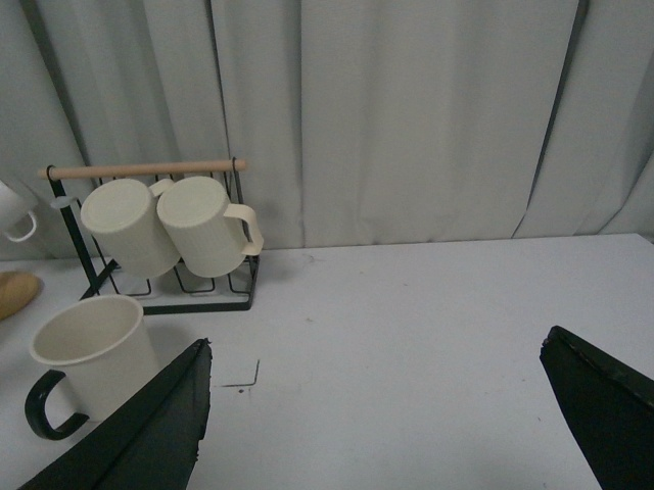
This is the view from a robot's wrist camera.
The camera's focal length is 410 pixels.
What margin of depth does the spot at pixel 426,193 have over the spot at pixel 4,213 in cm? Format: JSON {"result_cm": 12.7}
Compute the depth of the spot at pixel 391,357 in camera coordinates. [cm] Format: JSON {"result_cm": 44.5}
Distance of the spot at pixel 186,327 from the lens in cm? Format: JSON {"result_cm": 49.7}
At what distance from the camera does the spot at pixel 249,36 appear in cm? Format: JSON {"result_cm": 45.9}
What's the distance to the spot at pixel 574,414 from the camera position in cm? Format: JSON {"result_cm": 8.9}
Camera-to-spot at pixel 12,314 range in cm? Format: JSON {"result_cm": 52.5}
